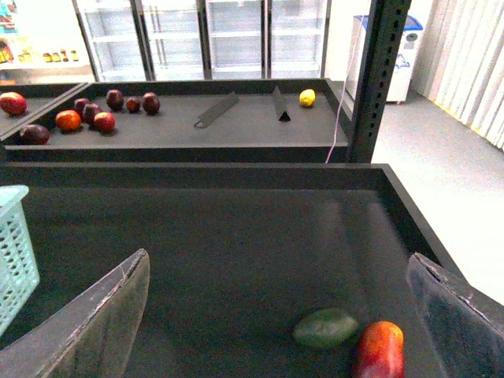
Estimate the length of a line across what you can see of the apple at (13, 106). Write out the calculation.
Real size ≈ 10.0 cm
Edges: (13, 92), (13, 115)
Apparent size = 115 − 92 = 23 px
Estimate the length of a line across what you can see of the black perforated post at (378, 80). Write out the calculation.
Real size ≈ 7.0 cm
Edges: (359, 76), (389, 83)
Apparent size = √((389 − 359)² + (83 − 76)²) = 31 px
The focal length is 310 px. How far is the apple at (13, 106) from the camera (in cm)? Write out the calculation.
Depth = focal length × real size ÷ apparent size = 310 × 10.0 ÷ 23 = 134.8 cm
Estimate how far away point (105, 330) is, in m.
0.07
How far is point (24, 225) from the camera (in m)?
0.51
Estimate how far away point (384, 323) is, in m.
0.46
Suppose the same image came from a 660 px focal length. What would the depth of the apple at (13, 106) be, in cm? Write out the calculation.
Depth = focal length × real size ÷ apparent size = 660 × 10.0 ÷ 23 = 287.0 cm
